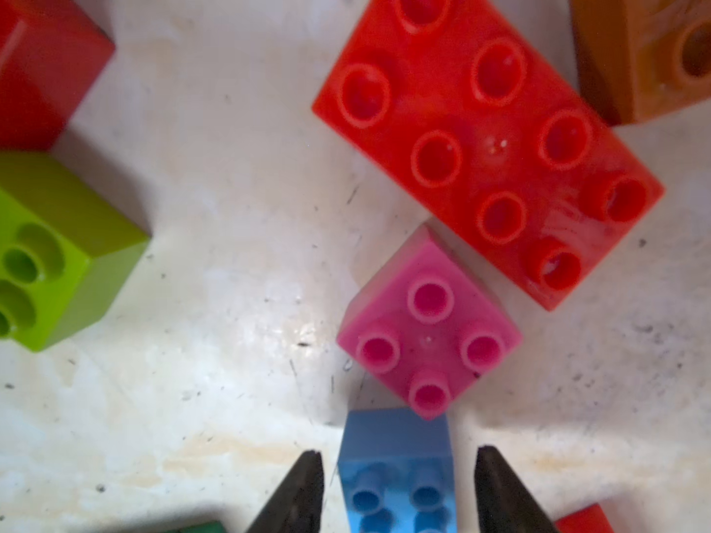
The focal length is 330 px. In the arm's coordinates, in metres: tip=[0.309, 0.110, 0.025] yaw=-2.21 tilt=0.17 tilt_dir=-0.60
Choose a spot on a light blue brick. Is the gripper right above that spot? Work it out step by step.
Light blue brick: at (398, 506)
Spot straight below the gripper: (396, 479)
Gap right in the image ≈ 0.001 m
Gap up in the image ≈ -0.003 m
Image right, in the arm's axes = (cos(yaw), sin(yaw)) = (cos(-2.21), sin(-2.21)) = (-0.597, -0.803)
Image up, in the arm's axes = (-sin(yaw), cos(yaw)) = (0.803, -0.597)
Move = gap right · image right + gap up · image up = 0.001 · (-0.597, -0.803) + (-0.003) · (0.803, -0.597) = (-0.003, 0.001) m
Target = tip + move = (0.309, 0.110) + (-0.003, 0.001) = (0.306, 0.111) m
Distance to move = √((-0.003)² + 0.001²) = 0.003 m
Lined up (within 0.02 m)? 0.003 < 0.02, so yes
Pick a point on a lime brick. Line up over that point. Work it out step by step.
Lime brick: at (16, 245)
Spot straight below the gripper: (396, 479)
Gap right in the image ≈ -0.077 m
Gap up in the image ≈ 0.064 m
Image right, in the arm's axes = (cos(yaw), sin(yaw)) = (cos(-2.21), sin(-2.21)) = (-0.597, -0.803)
Image up, in the arm's axes = (-sin(yaw), cos(yaw)) = (0.803, -0.597)
Move = gap right · image right + gap up · image up = -0.077 · (-0.597, -0.803) + 0.064 · (0.803, -0.597) = (0.097, 0.024) m
Target = tip + move = (0.309, 0.110) + (0.097, 0.024) = (0.406, 0.134) m
Distance to move = √(0.097² + 0.024²) = 0.100 m
Lined up before the move (within 0.02 m)? 0.100 ≥ 0.02, so no
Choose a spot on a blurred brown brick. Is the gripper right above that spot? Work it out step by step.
Blurred brown brick: at (696, 56)
Spot straight below the gripper: (396, 479)
Gap right in the image ≈ 0.052 m
Gap up in the image ≈ 0.096 m
Image right, in the arm's axes = (cos(yaw), sin(yaw)) = (cos(-2.21), sin(-2.21)) = (-0.597, -0.803)
Image up, in the arm's axes = (-sin(yaw), cos(yaw)) = (0.803, -0.597)
Move = gap right · image right + gap up · image up = 0.052 · (-0.597, -0.803) + 0.096 · (0.803, -0.597) = (0.046, -0.099) m
Target = tip + move = (0.309, 0.110) + (0.046, -0.099) = (0.355, 0.011) m
Distance to move = √(0.046² + (-0.099)²) = 0.109 m
Lined up (within 0.02 m)? 0.109 ≥ 0.02, so no
